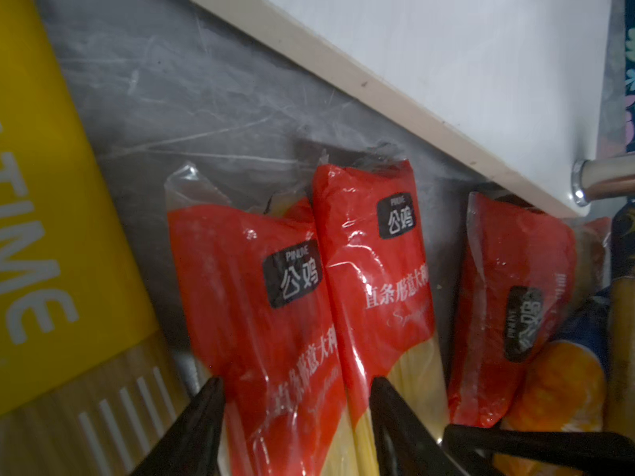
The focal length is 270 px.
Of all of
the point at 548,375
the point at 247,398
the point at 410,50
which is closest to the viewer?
the point at 247,398

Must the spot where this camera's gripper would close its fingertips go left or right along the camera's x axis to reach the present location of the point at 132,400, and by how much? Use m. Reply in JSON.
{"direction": "left", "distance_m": 0.058}

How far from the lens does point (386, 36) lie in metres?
0.105

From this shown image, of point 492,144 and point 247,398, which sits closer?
point 247,398

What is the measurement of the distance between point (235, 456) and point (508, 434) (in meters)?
0.141

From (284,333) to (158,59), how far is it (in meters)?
0.130

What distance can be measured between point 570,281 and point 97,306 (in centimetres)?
30.0

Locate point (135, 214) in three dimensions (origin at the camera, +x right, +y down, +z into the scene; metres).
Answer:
(-0.084, -0.010, 0.116)

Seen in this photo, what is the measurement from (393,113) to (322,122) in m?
0.055

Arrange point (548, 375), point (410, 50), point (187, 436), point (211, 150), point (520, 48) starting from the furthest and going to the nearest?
point (548, 375) → point (520, 48) → point (211, 150) → point (410, 50) → point (187, 436)

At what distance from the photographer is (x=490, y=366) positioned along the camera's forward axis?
19.8 centimetres

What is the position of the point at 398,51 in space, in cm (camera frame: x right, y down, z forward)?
(3.2, -6.9, 10.8)

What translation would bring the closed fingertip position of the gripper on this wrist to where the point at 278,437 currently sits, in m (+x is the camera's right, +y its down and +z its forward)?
(-0.007, 0.015, 0.001)

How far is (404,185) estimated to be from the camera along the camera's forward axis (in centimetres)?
16.2

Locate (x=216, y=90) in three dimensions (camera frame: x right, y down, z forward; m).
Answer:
(-0.052, -0.071, 0.134)

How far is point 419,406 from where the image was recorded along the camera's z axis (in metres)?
0.166

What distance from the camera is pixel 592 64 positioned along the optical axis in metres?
0.204

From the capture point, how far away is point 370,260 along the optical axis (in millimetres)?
142

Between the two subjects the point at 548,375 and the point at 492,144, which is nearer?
the point at 492,144

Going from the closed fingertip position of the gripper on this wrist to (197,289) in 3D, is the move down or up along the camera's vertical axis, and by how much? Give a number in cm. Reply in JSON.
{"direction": "up", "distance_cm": 3.6}

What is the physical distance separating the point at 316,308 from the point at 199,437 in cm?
6.7

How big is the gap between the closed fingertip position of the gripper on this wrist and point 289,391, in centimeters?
0.8

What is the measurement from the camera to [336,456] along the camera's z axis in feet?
0.402

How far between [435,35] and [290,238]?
0.104m

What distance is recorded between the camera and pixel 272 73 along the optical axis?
0.150 meters

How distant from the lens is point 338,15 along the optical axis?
9.4cm

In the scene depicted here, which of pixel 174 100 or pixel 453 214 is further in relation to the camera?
pixel 453 214
